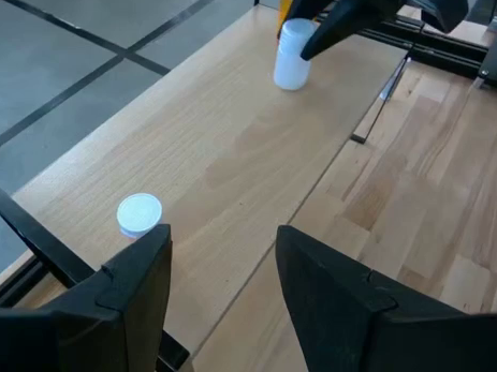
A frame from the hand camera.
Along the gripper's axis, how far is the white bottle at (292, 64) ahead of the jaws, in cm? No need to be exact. 26 cm in the pointing direction.
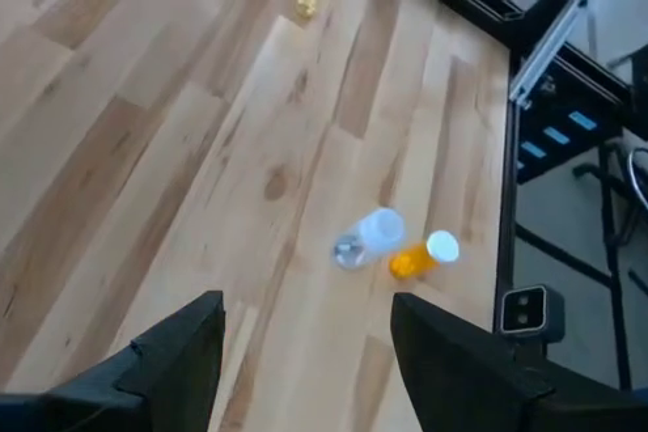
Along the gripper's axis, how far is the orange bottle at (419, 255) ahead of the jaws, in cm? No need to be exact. 23 cm in the pointing direction.
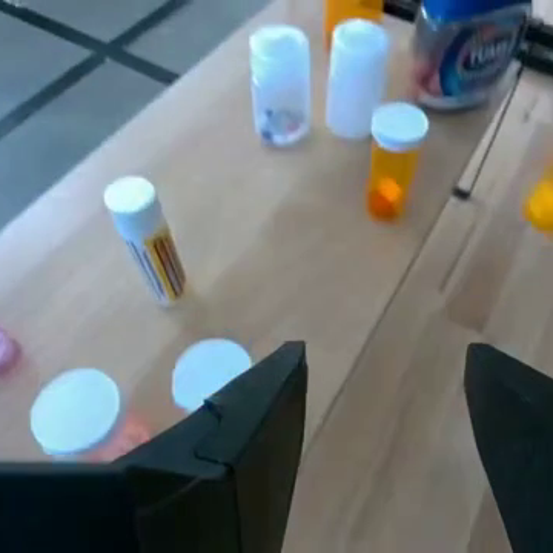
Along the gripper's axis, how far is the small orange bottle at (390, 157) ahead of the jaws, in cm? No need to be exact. 15 cm in the pointing direction.
